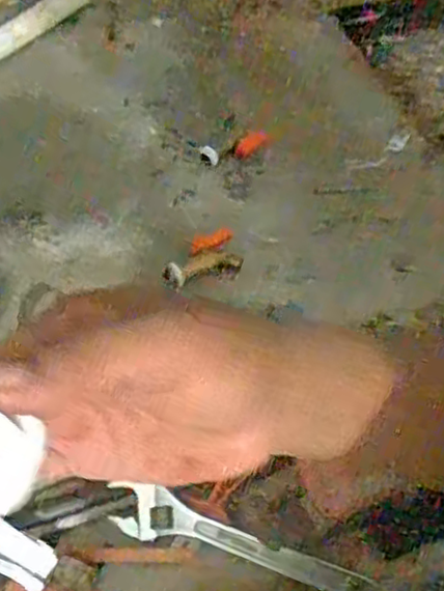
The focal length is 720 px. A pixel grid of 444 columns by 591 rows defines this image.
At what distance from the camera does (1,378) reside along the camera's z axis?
220 millimetres

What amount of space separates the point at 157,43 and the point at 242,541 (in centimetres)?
68.5

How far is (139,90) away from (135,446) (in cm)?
72.7

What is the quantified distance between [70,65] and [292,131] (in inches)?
12.16

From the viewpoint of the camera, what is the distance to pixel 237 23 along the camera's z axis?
3.325 ft

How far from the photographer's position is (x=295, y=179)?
2.820 ft

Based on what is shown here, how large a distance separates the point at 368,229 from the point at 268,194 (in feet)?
0.393

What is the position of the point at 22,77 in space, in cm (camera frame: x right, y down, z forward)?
(-25.2, -27.1, 91.6)

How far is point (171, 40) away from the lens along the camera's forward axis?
1004 millimetres

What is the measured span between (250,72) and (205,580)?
2.320 feet

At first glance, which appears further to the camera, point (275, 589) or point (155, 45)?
point (155, 45)

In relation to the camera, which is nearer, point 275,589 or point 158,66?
point 275,589

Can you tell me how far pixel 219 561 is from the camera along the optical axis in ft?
2.026

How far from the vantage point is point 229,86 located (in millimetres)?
1029

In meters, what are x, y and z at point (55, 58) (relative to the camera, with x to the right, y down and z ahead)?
(-0.218, -0.304, 0.955)

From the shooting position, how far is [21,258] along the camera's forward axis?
2.458ft

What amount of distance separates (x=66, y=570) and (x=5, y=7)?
0.771 m

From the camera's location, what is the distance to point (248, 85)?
1079mm

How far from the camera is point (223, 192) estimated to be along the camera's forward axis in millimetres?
840

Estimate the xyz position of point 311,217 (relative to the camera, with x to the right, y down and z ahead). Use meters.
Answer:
(0.100, -0.086, 0.845)
